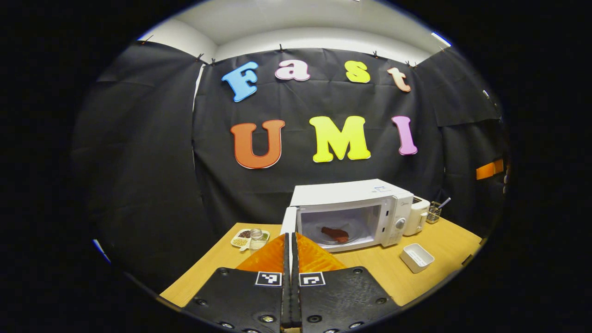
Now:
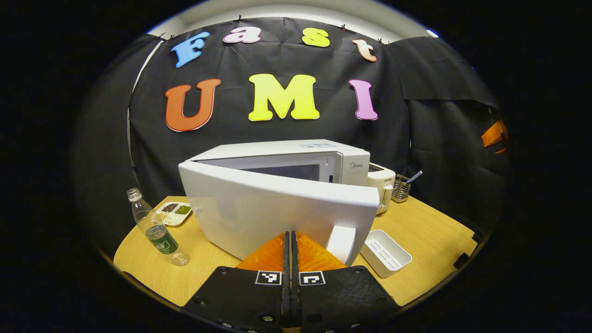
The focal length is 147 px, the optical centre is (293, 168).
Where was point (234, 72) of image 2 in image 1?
[295, 114]
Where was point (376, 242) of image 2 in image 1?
[412, 251]
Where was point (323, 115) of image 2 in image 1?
[373, 154]
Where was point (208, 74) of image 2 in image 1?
[270, 114]
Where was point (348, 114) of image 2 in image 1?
[393, 151]
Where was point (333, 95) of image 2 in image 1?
[380, 134]
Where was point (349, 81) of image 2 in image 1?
[392, 118]
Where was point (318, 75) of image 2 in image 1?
[366, 114]
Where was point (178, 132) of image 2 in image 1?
[249, 168]
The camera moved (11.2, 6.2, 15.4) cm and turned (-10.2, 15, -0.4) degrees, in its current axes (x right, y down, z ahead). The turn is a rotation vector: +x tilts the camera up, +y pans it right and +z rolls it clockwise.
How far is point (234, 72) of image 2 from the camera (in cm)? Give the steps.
In image 1: (295, 114)
Lens distortion: too large to triangulate
Estimated depth ~ 54.5 cm
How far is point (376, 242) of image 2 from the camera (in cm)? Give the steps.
In image 1: (412, 251)
Lens distortion: too large to triangulate
Estimated depth ~ 27.8 cm
